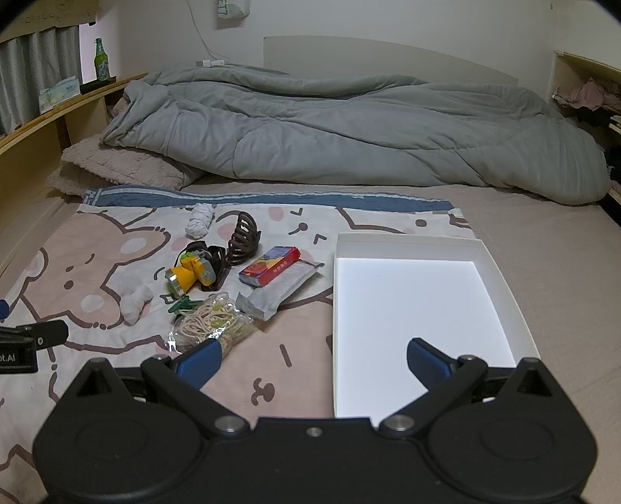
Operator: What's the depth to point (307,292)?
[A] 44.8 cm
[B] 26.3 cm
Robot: [A]
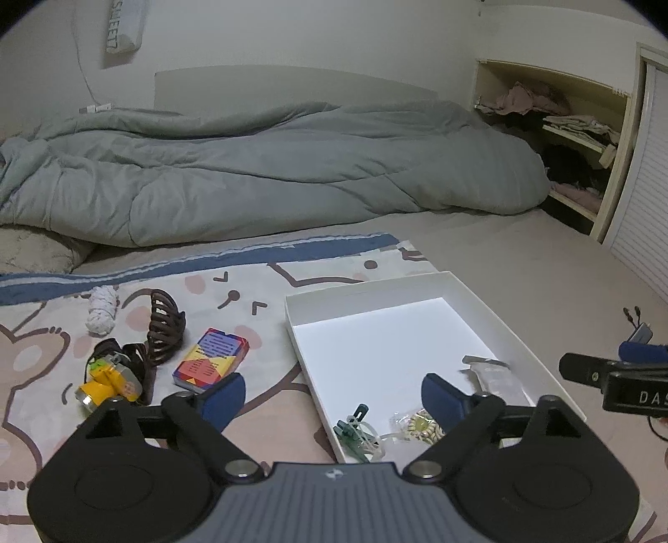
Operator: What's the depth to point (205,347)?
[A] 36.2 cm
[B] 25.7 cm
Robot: [A]
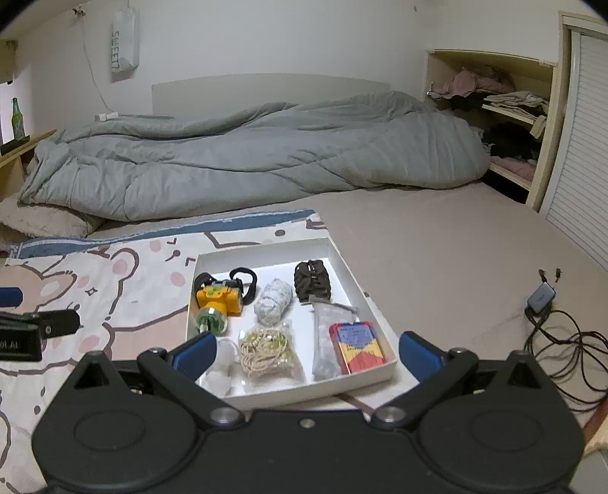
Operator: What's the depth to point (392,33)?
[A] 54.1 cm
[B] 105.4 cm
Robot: [B]
